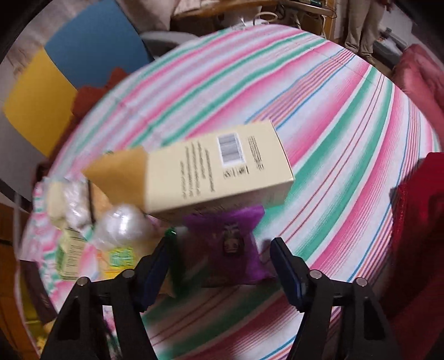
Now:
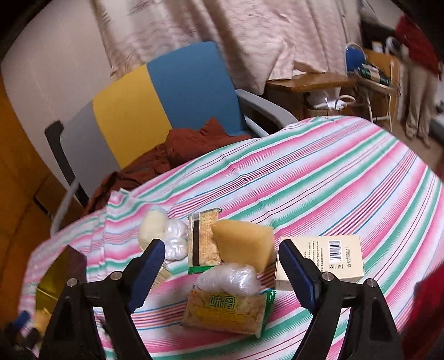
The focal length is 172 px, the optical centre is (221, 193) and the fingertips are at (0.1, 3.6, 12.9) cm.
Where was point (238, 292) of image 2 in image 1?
[127, 241]
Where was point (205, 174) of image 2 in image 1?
[99, 123]
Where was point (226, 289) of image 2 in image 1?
[114, 241]
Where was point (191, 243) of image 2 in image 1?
[88, 200]
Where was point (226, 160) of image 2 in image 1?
[117, 100]
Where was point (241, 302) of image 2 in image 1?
[138, 253]
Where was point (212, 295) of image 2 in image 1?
[111, 253]
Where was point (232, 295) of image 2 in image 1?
[127, 248]
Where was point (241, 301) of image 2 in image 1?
[138, 252]
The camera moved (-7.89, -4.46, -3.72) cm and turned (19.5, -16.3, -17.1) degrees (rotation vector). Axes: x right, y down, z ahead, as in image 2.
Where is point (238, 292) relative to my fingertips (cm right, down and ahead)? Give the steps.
Same point in image 1: (127, 241)
Lens distortion: too large to triangulate
Estimated depth ≈ 16.4 cm
Right of the camera ≈ 1.9 cm
Down from the camera ≈ 10.8 cm
Offset = (right, down, depth) - fingertips = (1.9, 10.8, 16.4) - (0.1, 3.6, 12.9) = (1.8, 7.2, 3.5) cm
Would the fingertips close on that exact spot? no
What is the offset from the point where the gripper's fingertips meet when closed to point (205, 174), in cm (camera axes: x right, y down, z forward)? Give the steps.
Same point in image 1: (99, 123)
Lens distortion: too large to triangulate
Estimated depth ≈ 36.4 cm
Right of the camera = (x - centre x) * depth / focal length = (205 - 221) * 36.4 / 172 = -3.4 cm
Down from the camera = (y - centre y) * depth / focal length = (174 - 193) * 36.4 / 172 = -4.0 cm
Offset = (right, down, depth) - fingertips = (-3.4, -4.0, 36.4) - (0.1, 3.6, 12.9) = (-3.5, -7.6, 23.5) cm
Would the fingertips close on that exact spot? no
